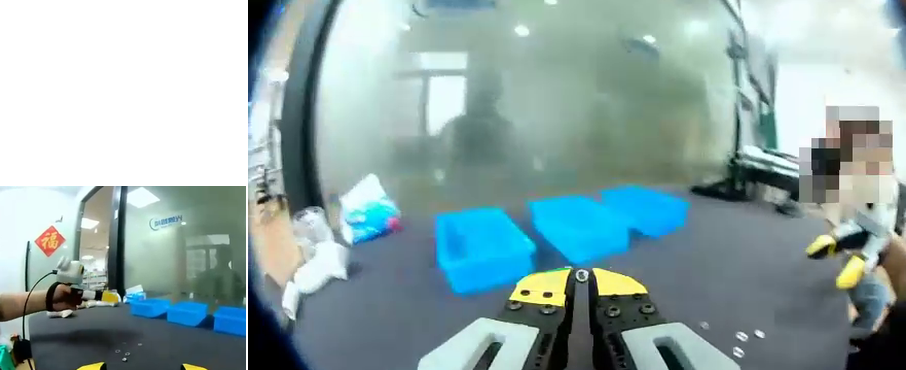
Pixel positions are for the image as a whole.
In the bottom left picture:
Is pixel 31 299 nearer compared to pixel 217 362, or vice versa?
pixel 217 362

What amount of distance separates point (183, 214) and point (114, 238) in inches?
22.45

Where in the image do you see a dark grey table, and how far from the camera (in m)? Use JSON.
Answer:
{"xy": [201, 349], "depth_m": 0.210}

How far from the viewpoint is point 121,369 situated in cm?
17.4

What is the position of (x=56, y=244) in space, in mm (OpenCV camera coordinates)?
(-915, -488, 1618)

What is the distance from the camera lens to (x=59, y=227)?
1.630 m

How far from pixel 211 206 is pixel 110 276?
0.878 metres

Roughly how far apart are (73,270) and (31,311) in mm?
170

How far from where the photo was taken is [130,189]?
40.07 inches

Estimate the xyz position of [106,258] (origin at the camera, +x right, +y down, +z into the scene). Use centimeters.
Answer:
(-17.0, -20.2, 133.6)

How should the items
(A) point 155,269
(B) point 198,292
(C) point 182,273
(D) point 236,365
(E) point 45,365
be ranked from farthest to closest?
(A) point 155,269
(C) point 182,273
(B) point 198,292
(E) point 45,365
(D) point 236,365

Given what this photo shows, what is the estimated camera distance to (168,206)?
74.1cm

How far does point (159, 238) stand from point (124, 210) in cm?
48.6

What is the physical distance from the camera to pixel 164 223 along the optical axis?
0.768 metres

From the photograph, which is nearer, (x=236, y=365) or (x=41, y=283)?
(x=236, y=365)

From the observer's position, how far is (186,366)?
0.079 meters

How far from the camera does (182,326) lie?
1.186ft

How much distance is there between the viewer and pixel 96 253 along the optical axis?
150.0cm
